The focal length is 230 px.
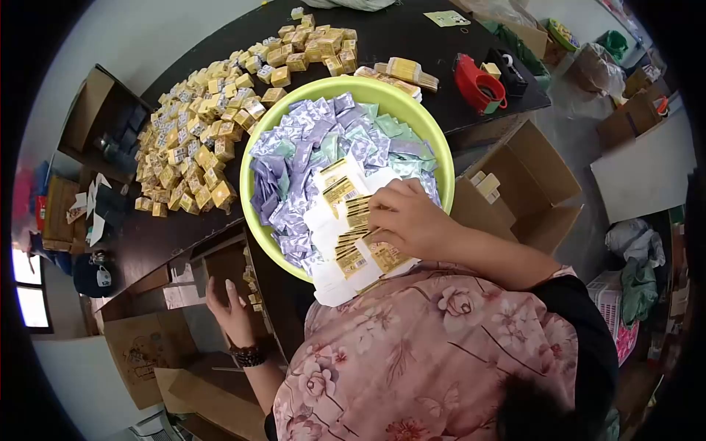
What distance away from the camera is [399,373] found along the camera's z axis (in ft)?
0.55

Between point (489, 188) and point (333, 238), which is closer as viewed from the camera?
point (333, 238)

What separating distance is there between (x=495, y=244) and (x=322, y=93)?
0.35 m

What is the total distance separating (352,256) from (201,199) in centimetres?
40.6

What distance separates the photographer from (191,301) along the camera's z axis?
112.6 cm

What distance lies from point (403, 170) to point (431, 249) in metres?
0.15

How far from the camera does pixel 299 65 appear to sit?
481 millimetres

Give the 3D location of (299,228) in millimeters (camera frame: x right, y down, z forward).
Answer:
(-95, 5, 355)

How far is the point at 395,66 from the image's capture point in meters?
0.40

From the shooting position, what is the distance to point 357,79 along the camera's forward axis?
0.33 metres

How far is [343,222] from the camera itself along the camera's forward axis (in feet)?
1.08

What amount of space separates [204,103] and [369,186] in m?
0.52

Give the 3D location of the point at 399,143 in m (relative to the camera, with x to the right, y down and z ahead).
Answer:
(0.068, -0.137, 0.357)

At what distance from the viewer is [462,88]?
0.43m

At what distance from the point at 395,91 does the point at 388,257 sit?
0.903 ft

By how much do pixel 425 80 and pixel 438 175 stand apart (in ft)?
0.86

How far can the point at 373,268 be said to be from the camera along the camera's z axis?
1.125 feet

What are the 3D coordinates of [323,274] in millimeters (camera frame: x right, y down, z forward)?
(-56, 79, 351)

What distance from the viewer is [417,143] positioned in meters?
0.36

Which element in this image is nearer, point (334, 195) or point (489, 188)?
point (334, 195)
